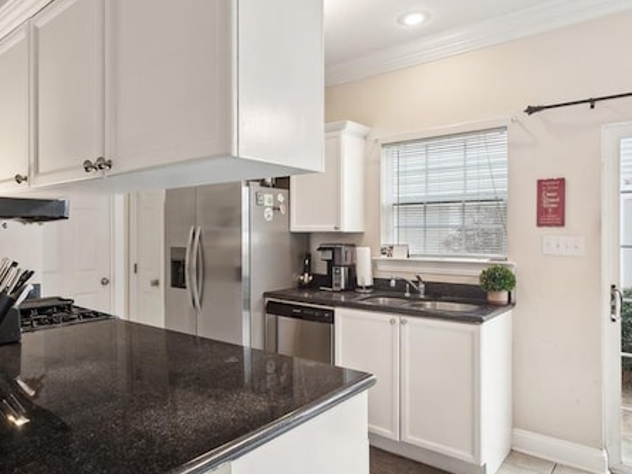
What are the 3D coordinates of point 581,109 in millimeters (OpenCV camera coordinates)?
(1533, -740, 2807)

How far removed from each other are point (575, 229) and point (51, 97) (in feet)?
9.27

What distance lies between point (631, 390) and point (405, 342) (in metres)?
1.30

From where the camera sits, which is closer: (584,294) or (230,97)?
(230,97)

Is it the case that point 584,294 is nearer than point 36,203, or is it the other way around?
point 36,203

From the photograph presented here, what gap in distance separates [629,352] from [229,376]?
252 centimetres

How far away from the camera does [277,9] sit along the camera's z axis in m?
1.16

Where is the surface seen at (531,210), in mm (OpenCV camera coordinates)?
(1335, -163, 2970)

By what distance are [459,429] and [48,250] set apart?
3.28 meters

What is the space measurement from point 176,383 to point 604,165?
266 cm

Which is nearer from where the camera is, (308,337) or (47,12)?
(47,12)

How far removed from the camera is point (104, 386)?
1194 millimetres

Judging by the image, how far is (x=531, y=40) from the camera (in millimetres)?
2970

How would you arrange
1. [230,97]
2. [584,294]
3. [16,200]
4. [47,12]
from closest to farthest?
1. [230,97]
2. [47,12]
3. [16,200]
4. [584,294]

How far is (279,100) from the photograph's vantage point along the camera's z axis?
117 cm

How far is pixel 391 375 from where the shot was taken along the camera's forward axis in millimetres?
2772

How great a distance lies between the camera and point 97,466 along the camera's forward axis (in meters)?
0.78

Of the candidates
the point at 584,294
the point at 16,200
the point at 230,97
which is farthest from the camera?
the point at 584,294

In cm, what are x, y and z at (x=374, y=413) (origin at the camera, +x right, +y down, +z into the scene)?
(35, 111, 285)

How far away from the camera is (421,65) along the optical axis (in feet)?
11.0

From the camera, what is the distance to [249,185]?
3140 millimetres

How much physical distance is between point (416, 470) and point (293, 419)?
6.58 ft

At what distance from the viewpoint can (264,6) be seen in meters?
1.12
